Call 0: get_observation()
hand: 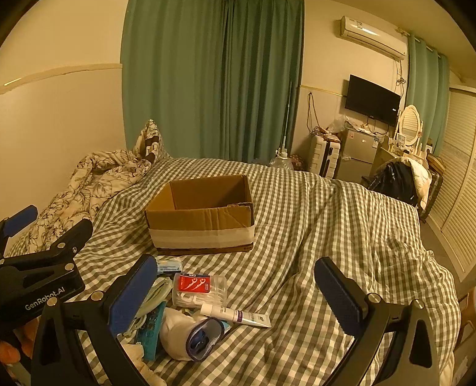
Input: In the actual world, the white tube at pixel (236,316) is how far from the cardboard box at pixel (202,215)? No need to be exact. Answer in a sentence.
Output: The estimated distance from the cardboard box at pixel (202,215) to the white tube at pixel (236,316) is 0.19 metres.
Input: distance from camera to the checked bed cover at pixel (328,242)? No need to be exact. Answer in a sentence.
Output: The depth of the checked bed cover at pixel (328,242) is 0.40 metres.
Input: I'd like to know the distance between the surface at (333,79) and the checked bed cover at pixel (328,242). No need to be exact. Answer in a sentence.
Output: distance from the surface at (333,79) to the checked bed cover at pixel (328,242) is roughly 2.17 metres
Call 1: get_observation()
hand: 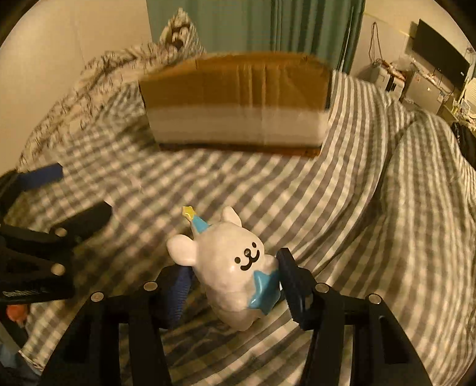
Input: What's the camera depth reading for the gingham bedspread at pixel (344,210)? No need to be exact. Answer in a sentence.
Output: In camera coordinates, the gingham bedspread at pixel (344,210) has a depth of 0.19 metres.
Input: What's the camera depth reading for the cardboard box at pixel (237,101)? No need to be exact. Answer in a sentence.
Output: The z-distance from the camera to the cardboard box at pixel (237,101) is 0.17 metres.
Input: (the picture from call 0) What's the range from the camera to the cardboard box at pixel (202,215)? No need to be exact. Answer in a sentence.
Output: Seen from the camera, the cardboard box at pixel (202,215) lies at a depth of 0.35 metres.
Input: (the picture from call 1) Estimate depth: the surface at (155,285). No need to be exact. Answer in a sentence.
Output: Along the camera's viewing axis, the surface at (155,285) is 0.07 metres out.
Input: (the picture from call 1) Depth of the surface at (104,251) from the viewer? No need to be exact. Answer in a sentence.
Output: The z-distance from the camera to the surface at (104,251) is 0.14 metres.
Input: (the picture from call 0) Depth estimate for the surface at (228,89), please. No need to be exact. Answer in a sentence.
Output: The camera sees the surface at (228,89) at a depth of 2.09 metres.
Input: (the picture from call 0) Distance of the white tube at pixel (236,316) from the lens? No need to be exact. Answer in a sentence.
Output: The z-distance from the camera to the white tube at pixel (236,316) is 0.24 metres.
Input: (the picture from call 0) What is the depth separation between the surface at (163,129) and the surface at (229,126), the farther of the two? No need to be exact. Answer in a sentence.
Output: The additional distance from the camera to the surface at (229,126), beyond the surface at (163,129), is 1.16 metres.
